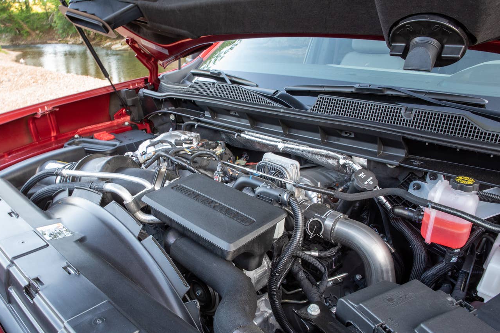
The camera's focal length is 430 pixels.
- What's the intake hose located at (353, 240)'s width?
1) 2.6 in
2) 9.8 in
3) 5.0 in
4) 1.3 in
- 1
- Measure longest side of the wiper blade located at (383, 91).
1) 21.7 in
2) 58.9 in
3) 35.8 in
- 1
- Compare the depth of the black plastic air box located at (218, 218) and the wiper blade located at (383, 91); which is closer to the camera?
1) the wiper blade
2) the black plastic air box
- 2
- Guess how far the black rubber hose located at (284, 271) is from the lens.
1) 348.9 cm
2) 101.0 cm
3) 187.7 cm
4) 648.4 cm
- 2
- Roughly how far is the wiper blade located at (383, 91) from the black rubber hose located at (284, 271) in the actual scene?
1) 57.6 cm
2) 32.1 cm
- 1
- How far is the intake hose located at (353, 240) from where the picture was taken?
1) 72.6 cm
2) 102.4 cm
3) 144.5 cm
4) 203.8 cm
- 2
